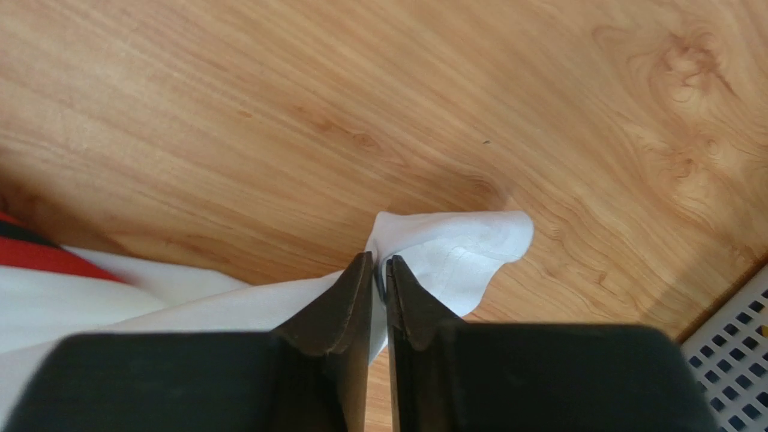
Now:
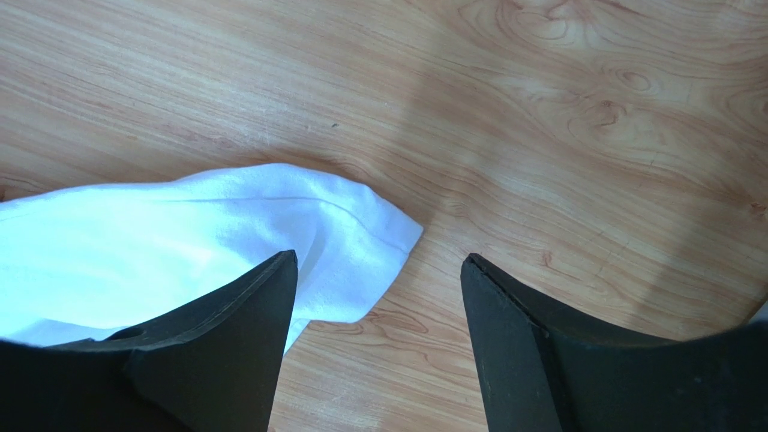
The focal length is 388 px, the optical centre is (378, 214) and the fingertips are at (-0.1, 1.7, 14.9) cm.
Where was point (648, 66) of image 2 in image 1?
[723, 138]
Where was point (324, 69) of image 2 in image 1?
[499, 84]
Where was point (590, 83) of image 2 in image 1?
[685, 142]
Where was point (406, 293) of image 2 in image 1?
[488, 305]
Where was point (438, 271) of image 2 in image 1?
[519, 285]
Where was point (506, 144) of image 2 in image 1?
[613, 182]
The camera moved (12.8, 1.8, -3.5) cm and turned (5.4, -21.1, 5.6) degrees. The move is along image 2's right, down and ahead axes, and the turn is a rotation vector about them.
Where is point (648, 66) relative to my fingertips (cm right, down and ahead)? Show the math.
In image 1: (723, 138)
Lens distortion: small
Corrected for the turn = (723, 138) rotated by (-5.4, 21.1, -5.6) degrees = (1095, 80)
Shift in x = 1095 - 648 = 447 px
Pixels from centre = 1095 - 378 = 717 px
Depth = (focal length * move right - pixels from centre * move ahead) / shift = (388 * 12.8 - 717 * (-3.5)) / 447 = (4966.4 - (-2509.5)) / 447 = 7475.9 / 447 = 16.7 cm
Right of the camera: about 11.8 cm
Down from the camera: about -6.5 cm
Offset = (right, down, depth) - fingertips = (11.8, -6.5, 16.7) - (-0.1, 1.7, 14.9) = (11.9, -8.2, 1.8) cm
Between the fingers? no
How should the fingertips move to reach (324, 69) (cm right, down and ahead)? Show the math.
In image 1: (499, 84)
Lens distortion: small
Corrected for the turn = (499, 84) rotated by (-5.4, 21.1, -5.6) degrees = (662, 81)
Shift in x = 662 - 324 = 338 px
Pixels from centre = 662 - 378 = 284 px
Depth = (focal length * move right - pixels from centre * move ahead) / shift = (388 * 12.8 - 284 * (-3.5)) / 338 = (4966.4 - (-994)) / 338 = 5960.4 / 338 = 17.6 cm
Right of the camera = (x - centre x) * depth / focal length = (324 - 378) * 17.6 / 388 = -2.4 cm
Down from the camera = (y - centre y) * depth / focal length = (69 - 214) * 17.6 / 388 = -6.6 cm
Offset = (right, down, depth) - fingertips = (-2.4, -6.6, 17.6) - (-0.1, 1.7, 14.9) = (-2.3, -8.3, 2.7) cm
Between the fingers? no
